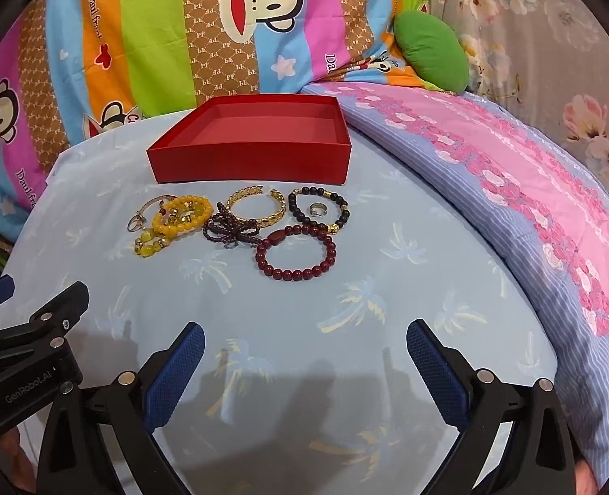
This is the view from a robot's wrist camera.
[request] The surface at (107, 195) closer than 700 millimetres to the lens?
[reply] yep
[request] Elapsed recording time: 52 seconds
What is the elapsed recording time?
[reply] The elapsed recording time is 52 seconds.
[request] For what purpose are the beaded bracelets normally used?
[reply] Adorning the wrist.
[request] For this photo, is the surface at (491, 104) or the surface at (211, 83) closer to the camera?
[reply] the surface at (211, 83)
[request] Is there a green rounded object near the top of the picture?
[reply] Yes, there is a green rounded object near the top of the picture.
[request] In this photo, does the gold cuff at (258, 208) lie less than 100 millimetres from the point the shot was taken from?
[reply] nope
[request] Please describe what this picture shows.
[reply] Several bracelets and a ring lie near a red open-topped box on a light blue surface with a palm-tree pattern, with gripper jaws in the foreground and colourful fabrics behind.
